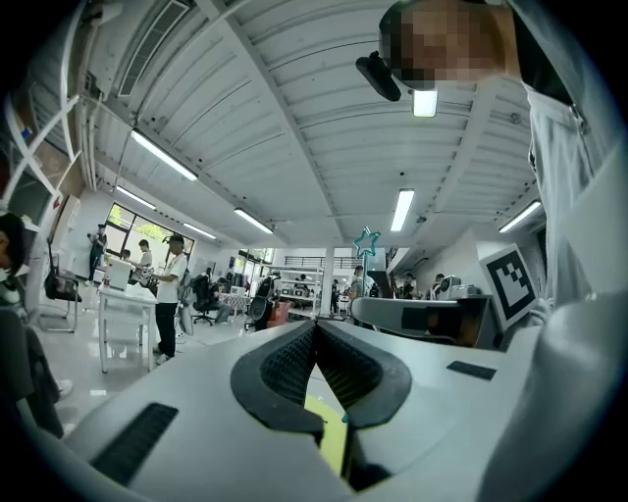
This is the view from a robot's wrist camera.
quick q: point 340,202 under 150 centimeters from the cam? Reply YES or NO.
NO.
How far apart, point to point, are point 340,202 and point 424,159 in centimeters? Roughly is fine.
Approx. 167 centimeters.
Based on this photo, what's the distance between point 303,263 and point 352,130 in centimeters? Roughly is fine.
Approx. 421 centimeters.
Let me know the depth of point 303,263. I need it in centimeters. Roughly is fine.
Approx. 513 centimeters.
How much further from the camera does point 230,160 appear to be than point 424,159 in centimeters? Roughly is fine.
Approx. 41 centimeters.
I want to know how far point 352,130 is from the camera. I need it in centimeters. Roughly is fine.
Approx. 147 centimeters.
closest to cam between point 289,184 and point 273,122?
Point 273,122.
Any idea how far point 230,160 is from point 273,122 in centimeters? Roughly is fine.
Approx. 105 centimeters.
